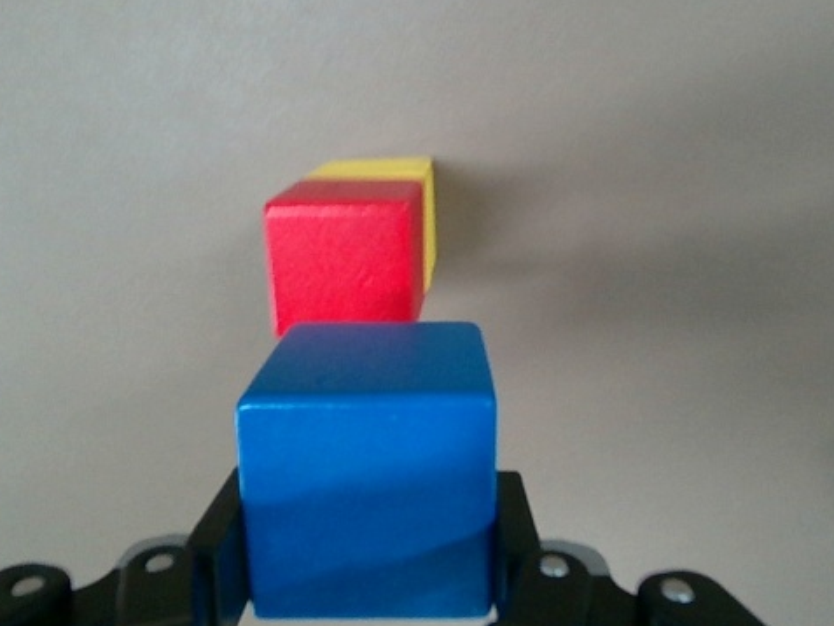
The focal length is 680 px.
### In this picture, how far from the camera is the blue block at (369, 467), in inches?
I'd say 5.2 inches.

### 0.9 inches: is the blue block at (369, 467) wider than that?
Yes

